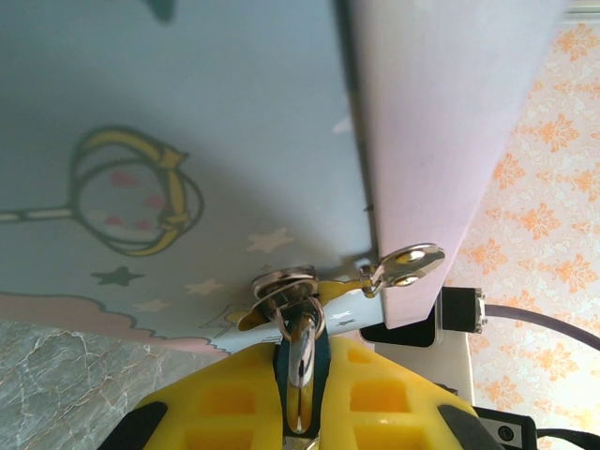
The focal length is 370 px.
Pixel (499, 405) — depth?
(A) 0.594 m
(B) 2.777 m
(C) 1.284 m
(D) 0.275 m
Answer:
(A)
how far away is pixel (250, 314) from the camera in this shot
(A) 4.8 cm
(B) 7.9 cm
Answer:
(B)
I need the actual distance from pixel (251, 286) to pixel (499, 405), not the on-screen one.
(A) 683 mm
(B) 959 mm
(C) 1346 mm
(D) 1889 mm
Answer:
(A)
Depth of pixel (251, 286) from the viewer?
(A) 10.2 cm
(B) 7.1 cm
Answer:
(B)
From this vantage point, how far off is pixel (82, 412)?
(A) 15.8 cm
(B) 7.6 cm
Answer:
(A)
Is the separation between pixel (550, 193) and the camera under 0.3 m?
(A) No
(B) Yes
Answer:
(A)
